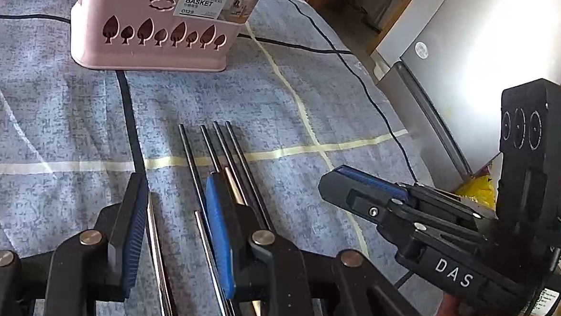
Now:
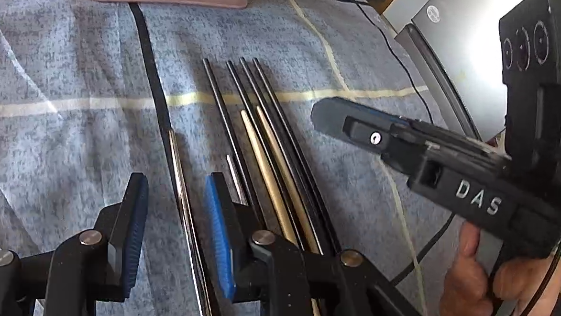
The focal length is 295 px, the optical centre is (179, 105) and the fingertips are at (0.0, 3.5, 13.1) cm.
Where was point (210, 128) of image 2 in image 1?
[182, 187]
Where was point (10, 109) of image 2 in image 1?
[13, 167]
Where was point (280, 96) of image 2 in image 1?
[248, 156]
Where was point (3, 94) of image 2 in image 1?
[6, 154]
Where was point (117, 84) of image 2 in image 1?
[103, 148]
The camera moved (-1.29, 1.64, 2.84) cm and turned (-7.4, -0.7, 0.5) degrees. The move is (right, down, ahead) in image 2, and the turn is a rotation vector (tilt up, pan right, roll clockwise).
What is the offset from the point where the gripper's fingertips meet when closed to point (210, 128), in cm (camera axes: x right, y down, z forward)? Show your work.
In image 1: (182, 187)
Lens distortion: small
Corrected for the turn = (182, 187) rotated by (7.4, 0.7, -0.5) degrees = (186, 147)
Disparity in x = 186 - 210 = -24 px
Pixels from centre = 186 - 179 = 7 px
Depth = (focal length * move right - pixels from centre * move ahead) / disparity = (295 * (-1.29) - 7 * 2.84) / (-24) = (-380.55 - 19.88) / (-24) = -400.43 / (-24) = 16.7 cm
Right of the camera = (x - centre x) * depth / focal length = (210 - 179) * 16.7 / 295 = 1.8 cm
Down from the camera = (y - centre y) * depth / focal length = (128 - 105) * 16.7 / 295 = 1.3 cm
From the fingertips = (right, down, depth) - fingertips = (1.8, 1.3, 16.7) - (0.0, 3.5, 13.1) = (1.8, -2.2, 3.6) cm
Would closing now pinch that exact spot? no
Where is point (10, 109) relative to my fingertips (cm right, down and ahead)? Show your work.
In image 1: (13, 167)
Lens distortion: too large to triangulate
Depth by eye ≈ 13.1 cm
Right of the camera ≈ -8.5 cm
Down from the camera ≈ 0.2 cm
From the fingertips = (right, down, depth) - fingertips = (-8.5, 0.2, 13.1) - (0.0, 3.5, 13.1) = (-8.5, -3.3, 0.0) cm
Would closing now pinch that exact spot? no
